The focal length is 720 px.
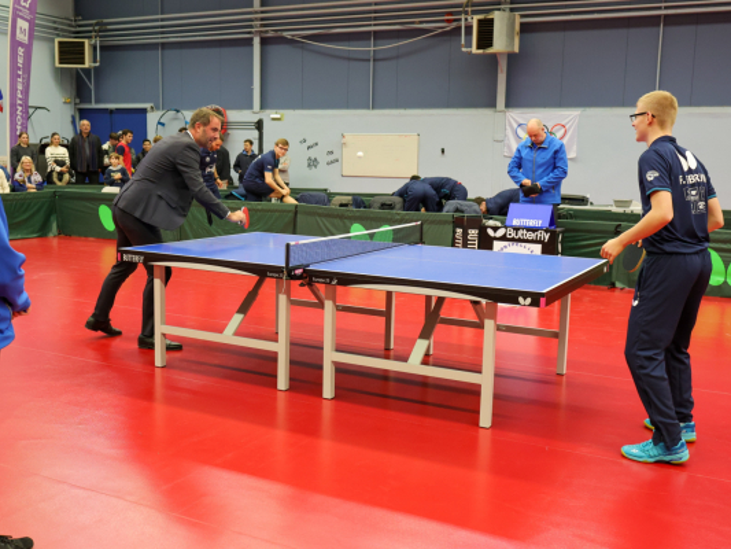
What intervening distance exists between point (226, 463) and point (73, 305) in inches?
159

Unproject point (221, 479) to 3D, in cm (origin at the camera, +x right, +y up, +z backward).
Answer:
(-65, -93, -326)

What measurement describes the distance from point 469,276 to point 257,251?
1.55 m

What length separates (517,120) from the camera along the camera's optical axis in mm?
13350

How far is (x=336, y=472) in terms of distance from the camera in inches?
133

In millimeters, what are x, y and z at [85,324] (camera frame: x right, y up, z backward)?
(-2214, -396, -5704)

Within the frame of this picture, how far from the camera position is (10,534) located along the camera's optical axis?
2.74m

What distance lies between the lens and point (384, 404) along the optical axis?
4356mm

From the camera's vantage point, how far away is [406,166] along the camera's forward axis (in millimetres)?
14496

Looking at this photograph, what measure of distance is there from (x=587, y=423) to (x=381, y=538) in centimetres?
180

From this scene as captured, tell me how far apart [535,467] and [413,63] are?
12.1 m

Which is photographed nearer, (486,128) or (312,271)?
(312,271)

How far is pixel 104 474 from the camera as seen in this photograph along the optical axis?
3.29 metres

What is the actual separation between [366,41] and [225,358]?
11.0 meters

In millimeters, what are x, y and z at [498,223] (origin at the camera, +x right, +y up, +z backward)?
(1590, 615, -8641)

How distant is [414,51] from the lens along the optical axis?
47.3 feet

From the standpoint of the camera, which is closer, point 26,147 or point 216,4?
point 26,147

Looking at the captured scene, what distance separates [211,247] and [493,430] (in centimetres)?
231

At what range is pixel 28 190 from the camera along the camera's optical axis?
12394 mm

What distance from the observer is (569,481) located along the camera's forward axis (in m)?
3.35

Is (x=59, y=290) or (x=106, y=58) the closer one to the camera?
(x=59, y=290)

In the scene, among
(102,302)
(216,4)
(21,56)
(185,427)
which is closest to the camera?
(185,427)

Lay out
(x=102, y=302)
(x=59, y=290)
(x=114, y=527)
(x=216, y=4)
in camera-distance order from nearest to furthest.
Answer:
(x=114, y=527) → (x=102, y=302) → (x=59, y=290) → (x=216, y=4)
